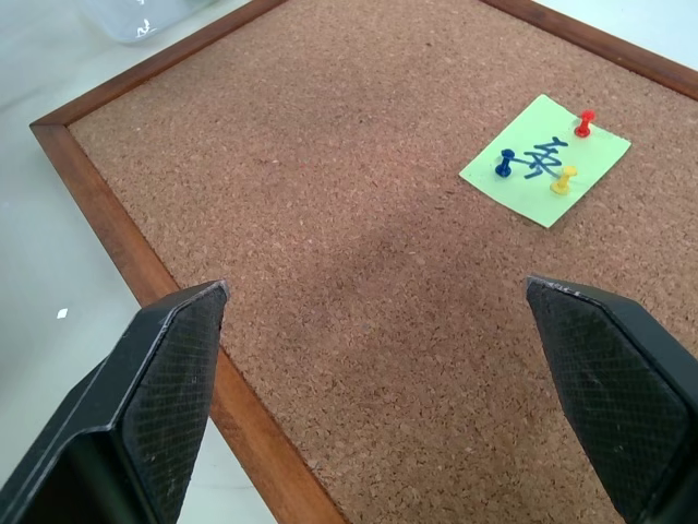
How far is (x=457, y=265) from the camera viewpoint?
0.610 ft

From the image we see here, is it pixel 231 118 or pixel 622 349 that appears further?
pixel 231 118

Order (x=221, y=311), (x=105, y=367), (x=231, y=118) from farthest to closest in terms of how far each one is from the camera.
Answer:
(x=231, y=118), (x=221, y=311), (x=105, y=367)

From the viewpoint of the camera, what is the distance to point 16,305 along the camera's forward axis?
0.215 meters

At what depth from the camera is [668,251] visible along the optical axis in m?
0.177

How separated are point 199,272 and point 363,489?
0.118 m

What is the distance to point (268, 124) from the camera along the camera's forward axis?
9.64 inches

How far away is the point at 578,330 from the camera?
0.081 metres

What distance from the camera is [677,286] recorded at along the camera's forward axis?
0.555 feet

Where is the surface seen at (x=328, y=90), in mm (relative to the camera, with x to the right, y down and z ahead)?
(-9, -101, 254)

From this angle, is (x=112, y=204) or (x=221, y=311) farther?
(x=112, y=204)

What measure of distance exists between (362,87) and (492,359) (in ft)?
0.558

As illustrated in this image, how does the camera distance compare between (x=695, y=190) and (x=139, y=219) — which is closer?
(x=695, y=190)

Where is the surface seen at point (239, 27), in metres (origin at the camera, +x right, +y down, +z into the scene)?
(-0.074, -0.164, 0.298)

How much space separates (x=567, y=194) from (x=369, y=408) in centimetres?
13.1

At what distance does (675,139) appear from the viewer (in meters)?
0.205

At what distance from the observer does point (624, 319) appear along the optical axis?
0.071 meters

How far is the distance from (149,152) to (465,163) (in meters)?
0.177

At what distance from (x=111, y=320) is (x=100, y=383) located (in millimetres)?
163

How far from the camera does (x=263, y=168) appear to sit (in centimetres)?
22.9

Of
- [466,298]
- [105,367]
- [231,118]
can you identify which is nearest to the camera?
[105,367]

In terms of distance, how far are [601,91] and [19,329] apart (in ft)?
1.060

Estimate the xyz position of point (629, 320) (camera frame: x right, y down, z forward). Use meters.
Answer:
(0.047, 0.010, 0.071)
